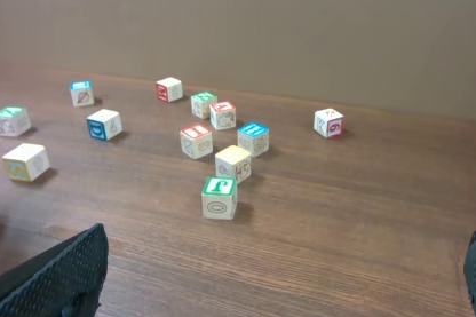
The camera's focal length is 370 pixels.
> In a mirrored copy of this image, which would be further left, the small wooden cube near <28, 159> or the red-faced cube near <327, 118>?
the red-faced cube
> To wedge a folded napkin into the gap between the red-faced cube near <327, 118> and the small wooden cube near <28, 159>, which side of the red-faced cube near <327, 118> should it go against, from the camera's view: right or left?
left
